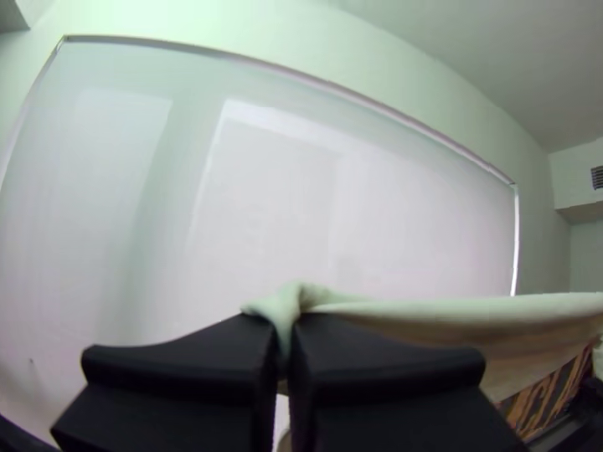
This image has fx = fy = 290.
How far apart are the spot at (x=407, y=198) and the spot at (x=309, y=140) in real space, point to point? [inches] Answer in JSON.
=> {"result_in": 13.1}
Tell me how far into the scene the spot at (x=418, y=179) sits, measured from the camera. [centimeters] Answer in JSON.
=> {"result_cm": 83.6}
